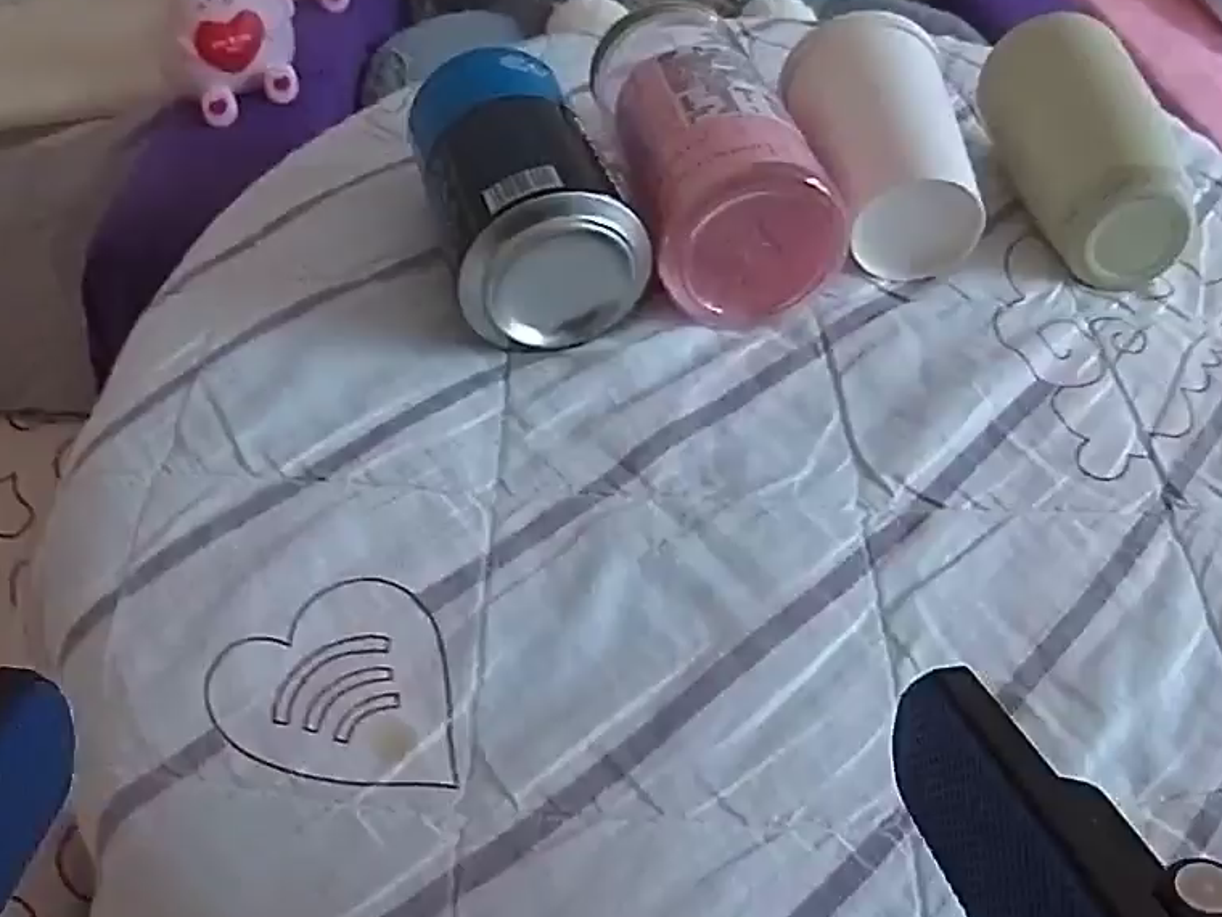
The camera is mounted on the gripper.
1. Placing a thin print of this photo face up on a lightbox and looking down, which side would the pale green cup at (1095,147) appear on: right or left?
right
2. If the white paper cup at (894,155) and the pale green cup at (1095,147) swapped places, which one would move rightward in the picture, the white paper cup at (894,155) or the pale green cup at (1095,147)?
the white paper cup
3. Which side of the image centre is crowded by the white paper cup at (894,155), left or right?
right
